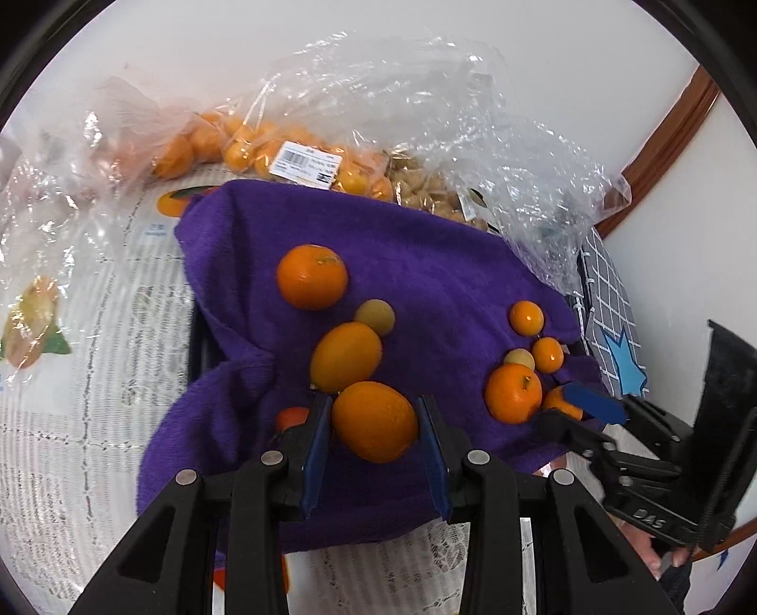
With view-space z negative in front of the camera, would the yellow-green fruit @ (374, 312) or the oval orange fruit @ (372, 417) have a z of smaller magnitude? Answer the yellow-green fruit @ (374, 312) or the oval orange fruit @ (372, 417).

The oval orange fruit

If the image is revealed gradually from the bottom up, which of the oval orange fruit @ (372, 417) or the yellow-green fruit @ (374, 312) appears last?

The yellow-green fruit

